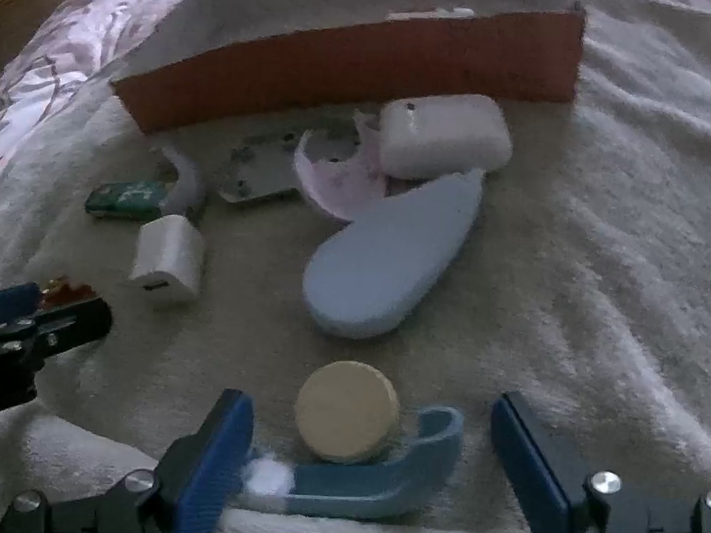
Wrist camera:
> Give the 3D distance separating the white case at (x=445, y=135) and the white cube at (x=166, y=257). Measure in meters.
0.121
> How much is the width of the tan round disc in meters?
0.032
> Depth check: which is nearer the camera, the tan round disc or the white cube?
tan round disc
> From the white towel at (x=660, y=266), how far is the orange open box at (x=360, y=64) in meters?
0.165
